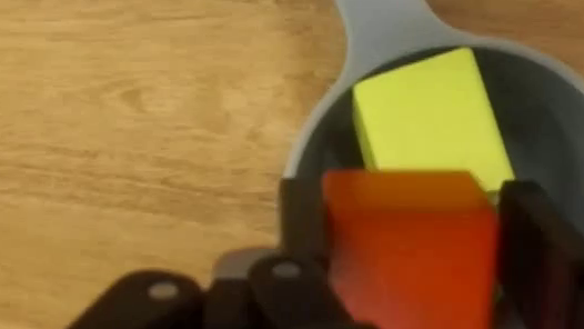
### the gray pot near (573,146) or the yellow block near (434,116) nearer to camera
I'd say the yellow block.

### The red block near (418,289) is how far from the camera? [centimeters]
Close to 16.2 cm.

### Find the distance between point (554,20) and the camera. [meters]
Roughly 0.244 m.

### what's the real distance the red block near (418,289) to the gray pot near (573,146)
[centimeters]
They're about 8.9 cm apart.

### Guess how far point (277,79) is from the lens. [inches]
10.0 in, roughly.

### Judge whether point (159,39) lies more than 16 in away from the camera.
no

